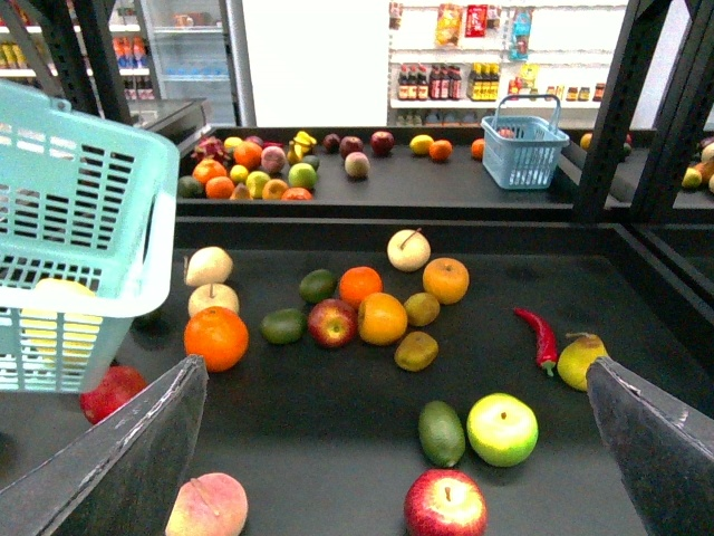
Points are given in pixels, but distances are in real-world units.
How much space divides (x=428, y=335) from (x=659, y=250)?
1.853ft

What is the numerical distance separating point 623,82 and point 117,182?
94.2cm

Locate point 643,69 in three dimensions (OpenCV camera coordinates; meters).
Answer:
(0.567, -0.403, 0.872)

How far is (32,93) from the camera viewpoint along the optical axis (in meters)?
0.48

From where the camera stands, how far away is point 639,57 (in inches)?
33.88

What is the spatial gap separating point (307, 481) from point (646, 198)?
97.2cm

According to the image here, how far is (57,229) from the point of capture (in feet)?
1.88

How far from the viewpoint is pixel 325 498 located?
52.8cm

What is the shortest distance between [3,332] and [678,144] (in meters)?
1.17

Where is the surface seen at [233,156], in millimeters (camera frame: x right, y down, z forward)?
(-458, -431, 1642)

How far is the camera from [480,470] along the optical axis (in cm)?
55.6

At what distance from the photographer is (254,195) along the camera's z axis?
135.6 cm

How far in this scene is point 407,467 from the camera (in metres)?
0.56

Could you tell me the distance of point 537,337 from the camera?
76.1cm

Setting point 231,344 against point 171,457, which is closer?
point 171,457

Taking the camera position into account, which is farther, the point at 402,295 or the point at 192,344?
the point at 402,295

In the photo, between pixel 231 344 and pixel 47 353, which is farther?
pixel 231 344
